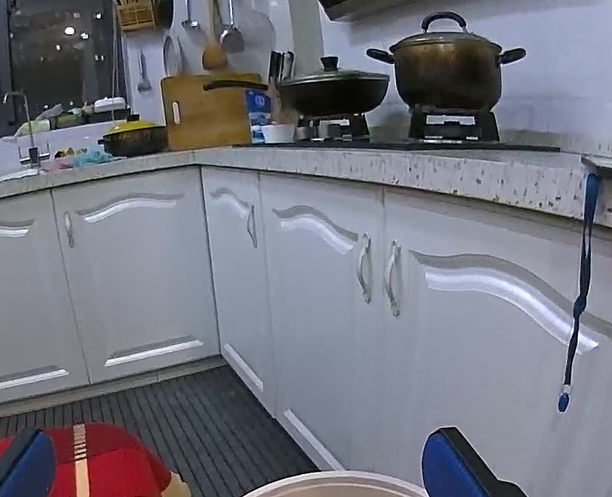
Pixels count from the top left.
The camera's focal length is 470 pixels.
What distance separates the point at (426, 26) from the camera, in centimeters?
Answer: approx. 89.4 centimeters
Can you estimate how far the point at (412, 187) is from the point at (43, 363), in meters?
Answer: approx. 1.305 meters
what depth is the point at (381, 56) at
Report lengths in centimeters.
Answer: approx. 92.7 centimeters
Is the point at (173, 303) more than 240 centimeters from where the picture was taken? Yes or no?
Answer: no
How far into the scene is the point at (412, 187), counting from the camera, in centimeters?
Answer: approx. 57.6 centimeters
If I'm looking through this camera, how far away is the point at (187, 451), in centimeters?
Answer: approx. 115.6 centimeters
